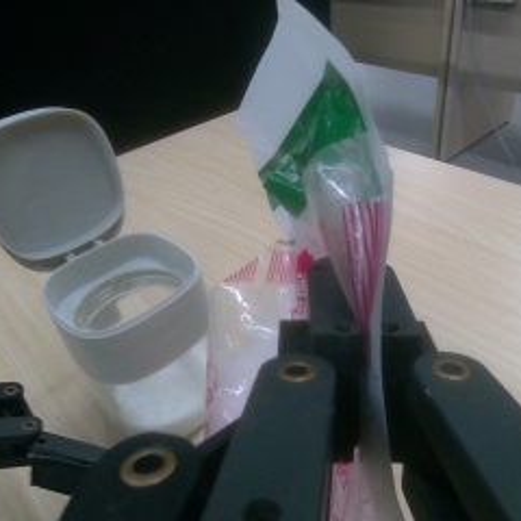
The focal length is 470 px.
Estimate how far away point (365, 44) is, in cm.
174.9
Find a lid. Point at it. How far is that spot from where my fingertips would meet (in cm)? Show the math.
Where the fingertips would meet: at (338, 287), depth ≈ 11.2 cm
Lid: at (37, 159), depth ≈ 24.3 cm
Ahead = object depth - fingertip depth = 24.3 - 11.2 = 13.1 cm
Right of the fingertips ≈ -14.5 cm
Down from the fingertips ≈ -5.9 cm
Distance = sqrt(ahead^2 + right^2 + down^2) = sqrt(13.1^2 + (-14.5)^2 + (-5.9)^2) = 20.4 cm
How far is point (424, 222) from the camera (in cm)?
44.8
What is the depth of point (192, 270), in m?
0.252
